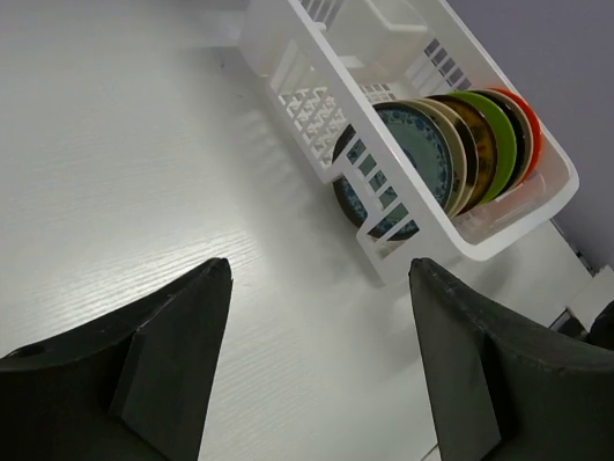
> how far in front of the tool tip is the tan plate seen at 446,129, along the approach
Use mm. Just the number.
272
> Which side of the fingers is the tan plate seen at 446,129 on, and how far over? Use mm.
right 118
